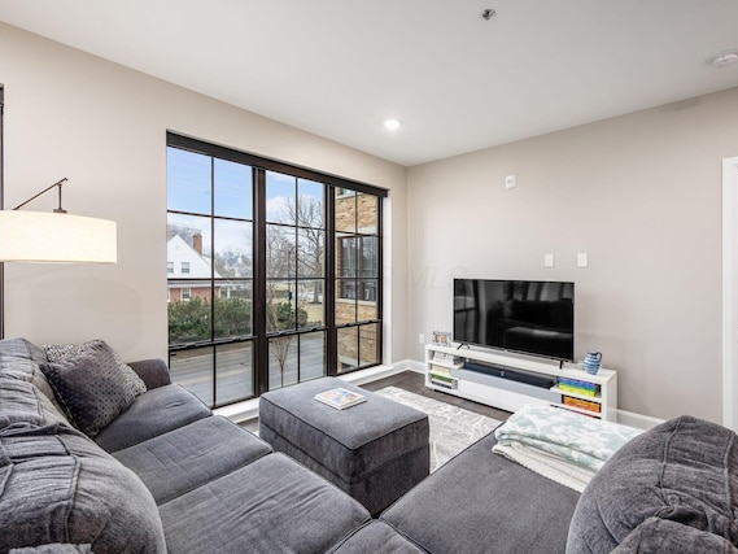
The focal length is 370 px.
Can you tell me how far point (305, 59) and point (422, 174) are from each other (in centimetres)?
245

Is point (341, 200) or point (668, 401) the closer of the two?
point (668, 401)

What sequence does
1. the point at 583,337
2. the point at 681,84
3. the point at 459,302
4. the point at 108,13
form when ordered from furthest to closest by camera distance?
the point at 459,302 → the point at 583,337 → the point at 681,84 → the point at 108,13

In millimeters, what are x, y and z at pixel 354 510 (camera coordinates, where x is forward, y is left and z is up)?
(1278, 48, -812)

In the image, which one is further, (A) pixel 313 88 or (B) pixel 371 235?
(B) pixel 371 235

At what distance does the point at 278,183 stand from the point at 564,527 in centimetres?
324

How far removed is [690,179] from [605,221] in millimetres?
626

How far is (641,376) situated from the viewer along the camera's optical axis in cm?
292

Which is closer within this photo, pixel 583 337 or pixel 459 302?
pixel 583 337

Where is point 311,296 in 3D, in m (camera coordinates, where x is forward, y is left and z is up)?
(3.81, 0.58, -0.20)

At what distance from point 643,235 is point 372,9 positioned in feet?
8.70

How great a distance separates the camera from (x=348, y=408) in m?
2.16

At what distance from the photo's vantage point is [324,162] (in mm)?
3723

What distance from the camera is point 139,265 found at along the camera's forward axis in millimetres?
2602

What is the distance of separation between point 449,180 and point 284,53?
8.05 feet

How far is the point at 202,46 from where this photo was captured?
2.24 metres

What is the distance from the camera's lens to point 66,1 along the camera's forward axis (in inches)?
76.0

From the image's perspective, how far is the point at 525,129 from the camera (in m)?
3.36

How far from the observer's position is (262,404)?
2.43 metres

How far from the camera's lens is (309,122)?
332 centimetres

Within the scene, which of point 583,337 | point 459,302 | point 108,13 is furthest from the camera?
point 459,302

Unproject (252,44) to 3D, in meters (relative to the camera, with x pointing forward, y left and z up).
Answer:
(2.21, 0.69, 1.38)

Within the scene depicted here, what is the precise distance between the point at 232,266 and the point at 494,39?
2.53m
